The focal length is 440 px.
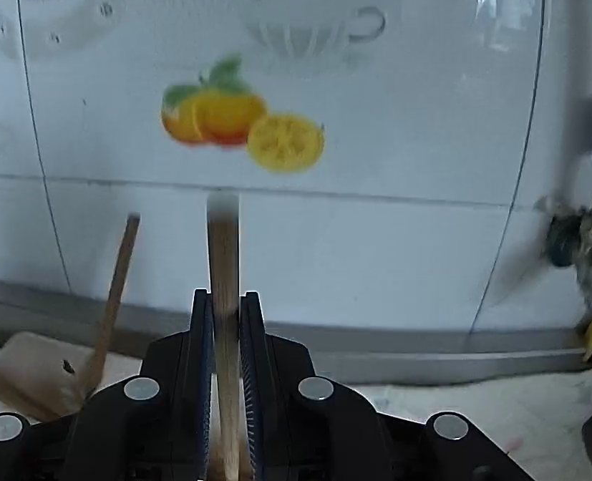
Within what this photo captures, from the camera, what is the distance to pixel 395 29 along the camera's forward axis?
0.724 ft

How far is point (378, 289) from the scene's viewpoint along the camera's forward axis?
31.2 centimetres

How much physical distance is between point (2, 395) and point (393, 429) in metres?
0.234

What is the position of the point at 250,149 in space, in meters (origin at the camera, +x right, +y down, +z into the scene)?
(-0.027, -0.055, 0.263)

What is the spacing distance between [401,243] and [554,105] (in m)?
0.138

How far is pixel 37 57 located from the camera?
9.16 inches

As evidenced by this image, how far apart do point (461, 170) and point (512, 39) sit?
0.287 ft

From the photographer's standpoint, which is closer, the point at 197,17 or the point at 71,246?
the point at 197,17

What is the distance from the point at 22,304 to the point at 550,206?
0.422 meters

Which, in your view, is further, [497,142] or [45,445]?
[497,142]

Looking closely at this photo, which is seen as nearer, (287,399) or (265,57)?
(287,399)

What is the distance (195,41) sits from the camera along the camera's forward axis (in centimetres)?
22.9

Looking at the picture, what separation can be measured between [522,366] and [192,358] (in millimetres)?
316

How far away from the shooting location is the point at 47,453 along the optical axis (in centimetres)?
6.4

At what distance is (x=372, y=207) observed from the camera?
27.9 cm

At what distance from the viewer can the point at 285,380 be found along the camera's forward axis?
9.0cm

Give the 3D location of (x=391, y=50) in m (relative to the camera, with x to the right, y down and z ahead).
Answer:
(0.056, -0.104, 0.227)

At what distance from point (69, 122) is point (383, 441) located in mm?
272

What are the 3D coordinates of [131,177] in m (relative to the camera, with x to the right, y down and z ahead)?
(-0.109, -0.041, 0.276)

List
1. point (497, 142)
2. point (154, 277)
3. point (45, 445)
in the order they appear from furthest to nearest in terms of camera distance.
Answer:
point (154, 277) > point (497, 142) > point (45, 445)

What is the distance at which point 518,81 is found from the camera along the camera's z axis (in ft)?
0.755

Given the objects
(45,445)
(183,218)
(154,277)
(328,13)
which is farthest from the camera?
(154,277)

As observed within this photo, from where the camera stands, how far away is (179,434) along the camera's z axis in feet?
0.243
